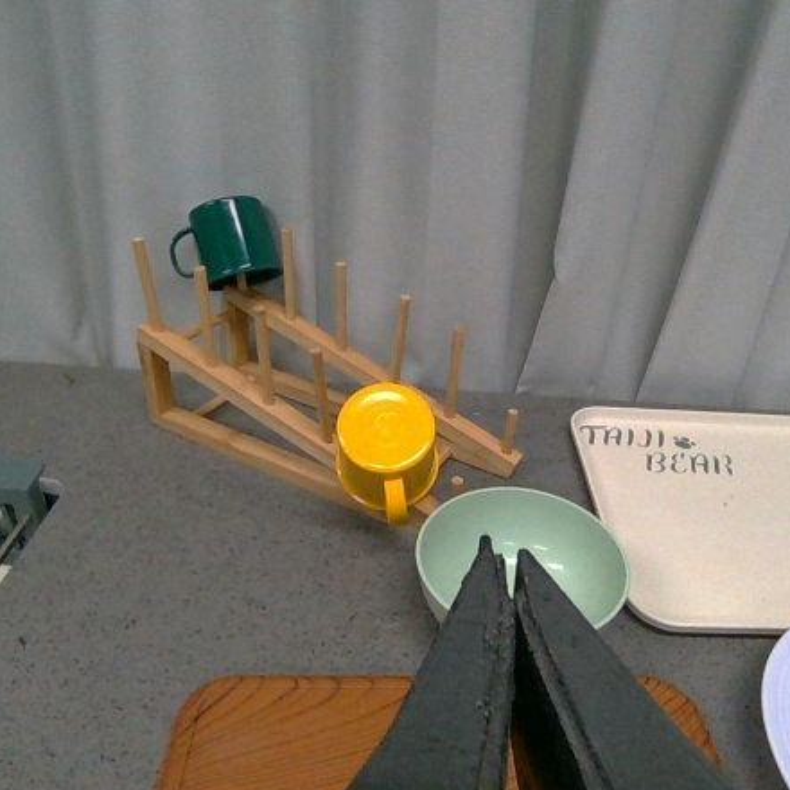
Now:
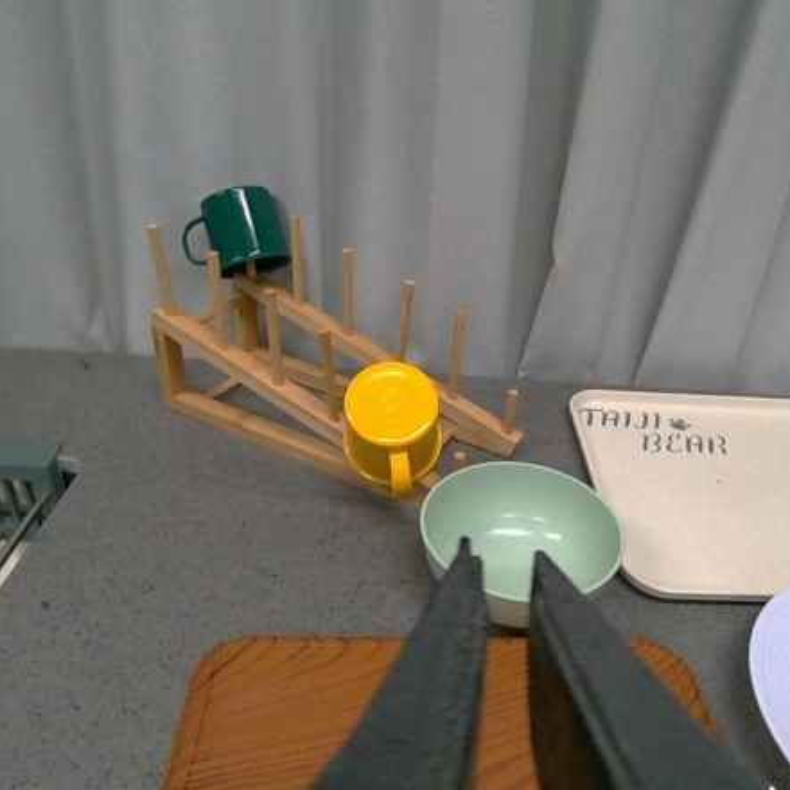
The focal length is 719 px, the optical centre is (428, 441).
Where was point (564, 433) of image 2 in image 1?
[565, 452]
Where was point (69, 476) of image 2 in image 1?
[51, 499]
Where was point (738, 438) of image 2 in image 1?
[745, 458]
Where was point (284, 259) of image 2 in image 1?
[275, 271]
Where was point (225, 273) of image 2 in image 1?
[214, 287]
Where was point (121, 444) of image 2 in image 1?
[105, 464]
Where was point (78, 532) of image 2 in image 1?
[58, 560]
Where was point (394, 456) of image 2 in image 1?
[388, 483]
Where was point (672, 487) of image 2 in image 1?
[677, 510]
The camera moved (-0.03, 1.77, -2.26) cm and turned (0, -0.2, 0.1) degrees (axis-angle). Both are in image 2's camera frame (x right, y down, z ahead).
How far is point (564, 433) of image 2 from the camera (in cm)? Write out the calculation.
In image 1: (565, 452)
Lens distortion: small
Corrected for the turn = (565, 452) rotated by (0, 0.2, -0.1) degrees = (568, 452)
Parallax in y = 452 - 433 = 19 px
Pixels from centre = 452 - 441 = 11 px
Depth = (focal length * move down - pixels from centre * move ahead) / parallax = (719 * 1.77 - 11 * (-2.26)) / 19 = (1272.63 - (-24.86)) / 19 = 1297.49 / 19 = 68.3 cm
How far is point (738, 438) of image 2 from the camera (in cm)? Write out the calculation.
In image 1: (745, 458)
Lens distortion: small
Corrected for the turn = (745, 458) rotated by (0, 0.2, -0.1) degrees = (748, 457)
Parallax in y = 457 - 438 = 19 px
Pixels from centre = 457 - 441 = 16 px
Depth = (focal length * move down - pixels from centre * move ahead) / parallax = (719 * 1.77 - 16 * (-2.26)) / 19 = (1272.63 - (-36.16)) / 19 = 1308.79 / 19 = 68.9 cm
